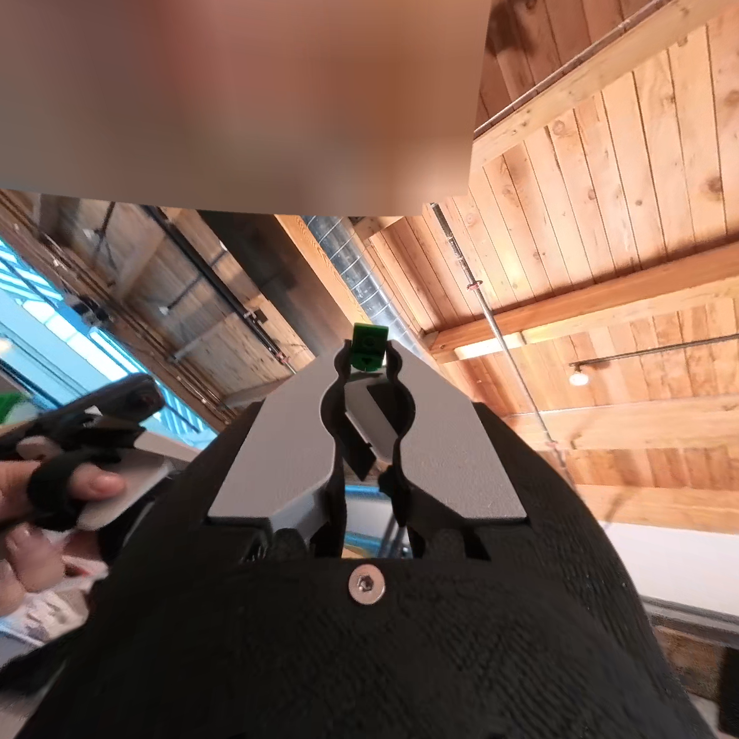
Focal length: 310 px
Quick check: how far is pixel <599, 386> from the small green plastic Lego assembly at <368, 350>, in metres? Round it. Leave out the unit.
3.3

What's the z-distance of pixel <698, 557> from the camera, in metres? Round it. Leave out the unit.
2.7

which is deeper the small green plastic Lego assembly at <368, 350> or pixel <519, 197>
pixel <519, 197>

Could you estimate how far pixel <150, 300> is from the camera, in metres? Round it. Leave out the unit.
4.9

